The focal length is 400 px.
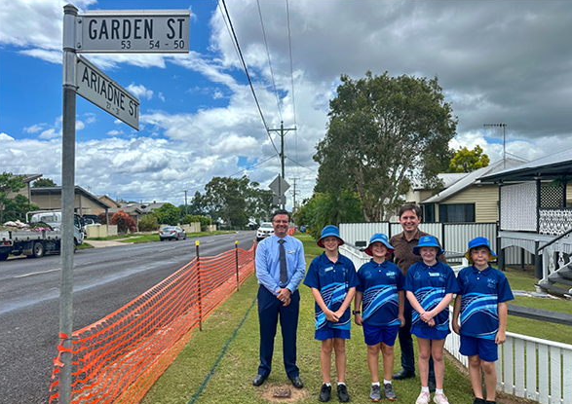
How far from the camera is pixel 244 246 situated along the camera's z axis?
27.4 metres

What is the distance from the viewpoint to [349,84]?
25035 mm

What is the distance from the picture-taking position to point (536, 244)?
37.9 feet

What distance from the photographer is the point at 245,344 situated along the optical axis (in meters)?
5.64

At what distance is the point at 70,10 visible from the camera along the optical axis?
2.84m

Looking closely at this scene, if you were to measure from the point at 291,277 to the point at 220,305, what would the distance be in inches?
171

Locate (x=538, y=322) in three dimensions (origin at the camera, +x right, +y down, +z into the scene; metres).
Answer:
(2.74, 1.31, 4.33)

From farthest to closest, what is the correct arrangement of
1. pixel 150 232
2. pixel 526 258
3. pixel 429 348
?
pixel 150 232
pixel 526 258
pixel 429 348

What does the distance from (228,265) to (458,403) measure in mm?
10189

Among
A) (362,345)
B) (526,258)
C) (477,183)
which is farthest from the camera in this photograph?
(477,183)

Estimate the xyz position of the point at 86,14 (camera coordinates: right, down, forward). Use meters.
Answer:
(-1.42, -1.34, 2.87)

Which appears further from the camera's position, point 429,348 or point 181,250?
point 181,250

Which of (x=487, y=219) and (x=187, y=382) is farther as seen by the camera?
(x=487, y=219)

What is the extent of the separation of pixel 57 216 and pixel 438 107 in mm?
24255

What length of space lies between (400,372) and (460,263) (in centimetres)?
545

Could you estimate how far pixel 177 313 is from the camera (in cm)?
741

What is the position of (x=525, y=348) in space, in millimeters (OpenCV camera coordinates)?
(2281, 1391, 3791)

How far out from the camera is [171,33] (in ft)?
9.54

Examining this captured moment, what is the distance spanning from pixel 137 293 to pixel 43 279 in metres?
4.64

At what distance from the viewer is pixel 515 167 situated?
12.0 m

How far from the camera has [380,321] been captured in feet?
12.5

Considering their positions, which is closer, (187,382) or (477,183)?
(187,382)

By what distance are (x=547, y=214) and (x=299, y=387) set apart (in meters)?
10.8
